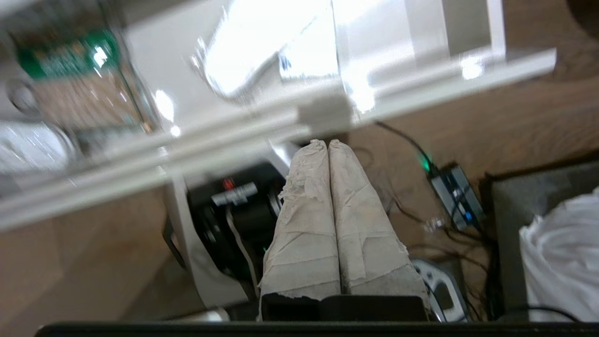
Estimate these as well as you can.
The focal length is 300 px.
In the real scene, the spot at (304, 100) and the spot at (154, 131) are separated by 12 in, point to point.
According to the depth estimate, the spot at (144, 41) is 20 in from the camera.
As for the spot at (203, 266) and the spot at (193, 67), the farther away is the spot at (203, 266).
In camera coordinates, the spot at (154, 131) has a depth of 23 in.
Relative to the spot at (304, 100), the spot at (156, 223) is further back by 25 in.
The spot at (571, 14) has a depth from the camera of 31 in.
